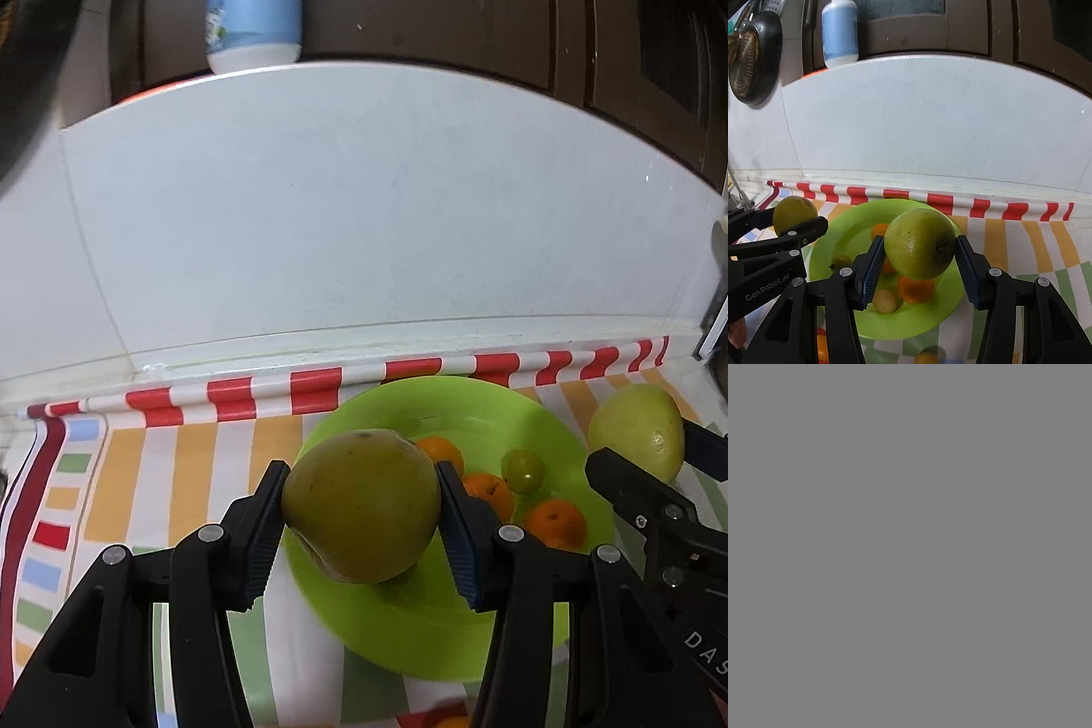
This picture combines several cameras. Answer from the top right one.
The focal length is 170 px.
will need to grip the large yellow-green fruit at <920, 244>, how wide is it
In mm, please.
Approx. 44 mm

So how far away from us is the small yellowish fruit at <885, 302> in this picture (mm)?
Approx. 153 mm

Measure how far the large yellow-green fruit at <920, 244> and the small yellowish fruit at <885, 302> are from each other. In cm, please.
Approx. 11.4 cm

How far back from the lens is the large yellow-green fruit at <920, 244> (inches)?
Approx. 3.6 in

